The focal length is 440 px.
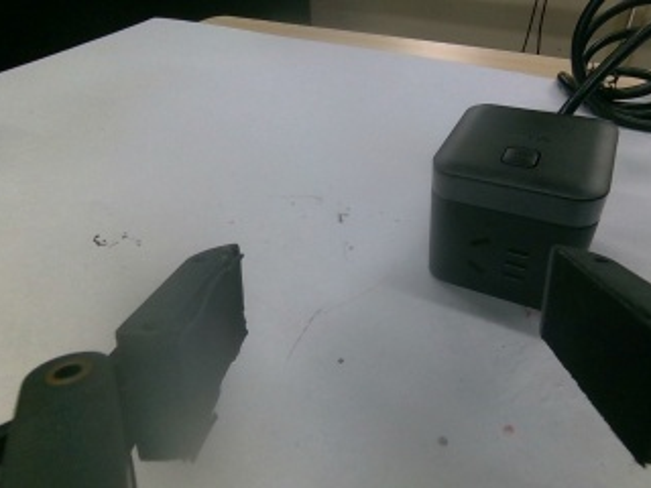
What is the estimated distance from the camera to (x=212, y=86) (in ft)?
1.269

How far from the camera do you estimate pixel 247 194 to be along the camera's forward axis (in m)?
0.258

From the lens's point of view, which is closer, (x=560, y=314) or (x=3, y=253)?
(x=560, y=314)

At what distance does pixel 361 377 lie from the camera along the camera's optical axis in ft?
0.523

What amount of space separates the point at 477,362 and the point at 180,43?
0.472m

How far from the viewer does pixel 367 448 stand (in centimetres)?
14.0

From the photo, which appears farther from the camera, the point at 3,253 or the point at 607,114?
the point at 607,114

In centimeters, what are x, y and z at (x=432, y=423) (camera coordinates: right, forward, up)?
(3.5, 14.3, -5.9)

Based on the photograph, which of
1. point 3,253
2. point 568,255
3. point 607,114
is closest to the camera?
point 568,255

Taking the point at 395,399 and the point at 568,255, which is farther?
the point at 395,399

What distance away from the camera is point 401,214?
22.7 cm

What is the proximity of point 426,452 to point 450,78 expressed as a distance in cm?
29.5

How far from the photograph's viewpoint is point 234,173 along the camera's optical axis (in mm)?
277

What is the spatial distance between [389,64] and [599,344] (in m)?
0.351

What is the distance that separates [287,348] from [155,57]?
402 millimetres

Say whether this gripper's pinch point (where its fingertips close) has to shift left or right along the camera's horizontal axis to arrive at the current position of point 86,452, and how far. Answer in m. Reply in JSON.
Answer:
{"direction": "left", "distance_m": 0.044}

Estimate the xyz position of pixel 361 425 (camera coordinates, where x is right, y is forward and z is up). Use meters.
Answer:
(0.012, 0.146, -0.061)

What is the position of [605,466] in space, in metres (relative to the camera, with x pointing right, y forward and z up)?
(0.083, 0.125, -0.066)

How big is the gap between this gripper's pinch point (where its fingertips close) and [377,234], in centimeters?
10.7

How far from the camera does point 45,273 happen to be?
226mm

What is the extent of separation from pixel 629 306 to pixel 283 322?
13.4cm

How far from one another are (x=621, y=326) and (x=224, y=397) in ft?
0.430

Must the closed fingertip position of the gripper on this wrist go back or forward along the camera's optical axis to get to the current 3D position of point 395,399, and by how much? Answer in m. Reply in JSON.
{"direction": "forward", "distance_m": 0.040}

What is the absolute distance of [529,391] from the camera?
146 mm

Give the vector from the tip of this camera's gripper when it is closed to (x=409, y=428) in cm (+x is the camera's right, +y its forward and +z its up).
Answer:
(1.2, 3.1, -5.2)

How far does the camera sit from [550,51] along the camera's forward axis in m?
1.255

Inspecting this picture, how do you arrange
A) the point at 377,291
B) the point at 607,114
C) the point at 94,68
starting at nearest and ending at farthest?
the point at 377,291
the point at 607,114
the point at 94,68
